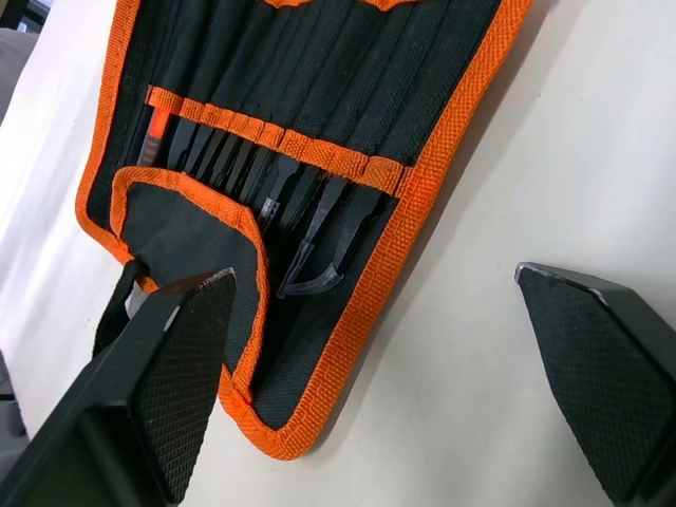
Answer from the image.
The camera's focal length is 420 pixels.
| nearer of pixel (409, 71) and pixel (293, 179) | pixel (409, 71) |
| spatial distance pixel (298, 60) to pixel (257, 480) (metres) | 0.152 |
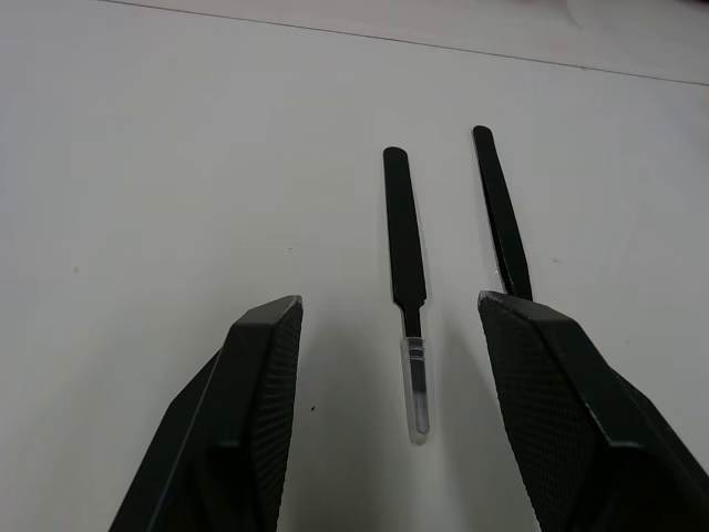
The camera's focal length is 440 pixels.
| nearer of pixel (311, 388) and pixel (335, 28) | pixel (311, 388) |
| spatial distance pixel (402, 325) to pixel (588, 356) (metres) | 0.059 |
